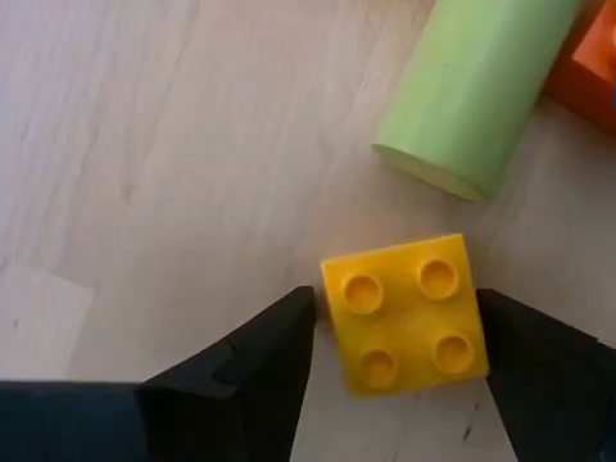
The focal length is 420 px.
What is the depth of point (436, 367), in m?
0.09
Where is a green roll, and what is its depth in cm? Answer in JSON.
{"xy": [451, 130], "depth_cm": 8.3}
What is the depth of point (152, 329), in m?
0.11
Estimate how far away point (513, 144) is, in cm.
8.9
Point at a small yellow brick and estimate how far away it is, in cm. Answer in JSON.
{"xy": [399, 288], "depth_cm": 8.8}
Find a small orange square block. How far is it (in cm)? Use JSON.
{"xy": [583, 81], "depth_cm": 9.1}
